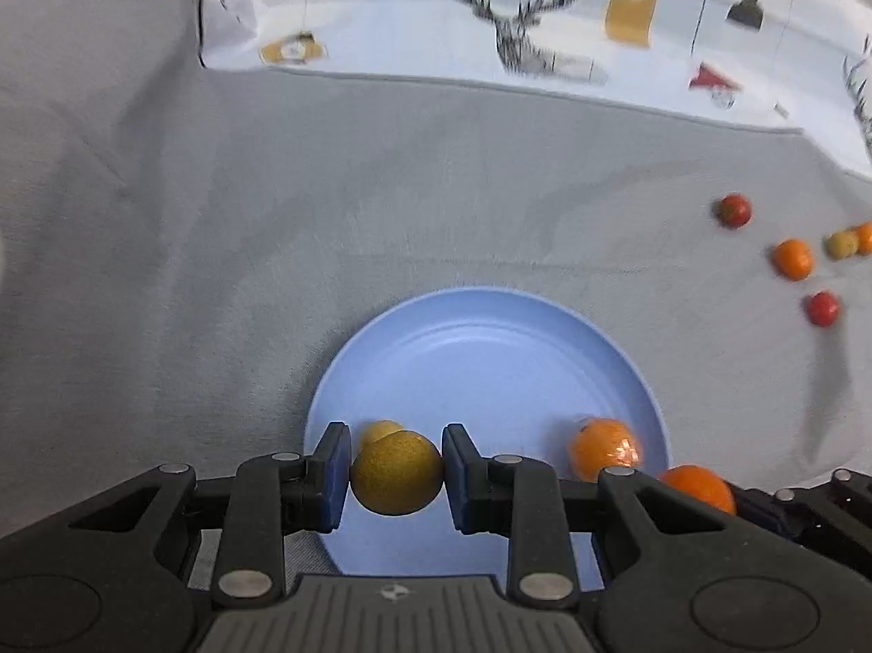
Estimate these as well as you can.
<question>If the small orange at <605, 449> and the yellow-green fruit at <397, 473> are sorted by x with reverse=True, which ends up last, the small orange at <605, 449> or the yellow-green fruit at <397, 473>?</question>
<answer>the yellow-green fruit</answer>
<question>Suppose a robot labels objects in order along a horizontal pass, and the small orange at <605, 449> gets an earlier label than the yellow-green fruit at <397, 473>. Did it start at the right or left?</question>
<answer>right</answer>
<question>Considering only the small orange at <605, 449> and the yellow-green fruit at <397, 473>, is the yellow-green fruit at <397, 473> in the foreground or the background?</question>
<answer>the foreground</answer>
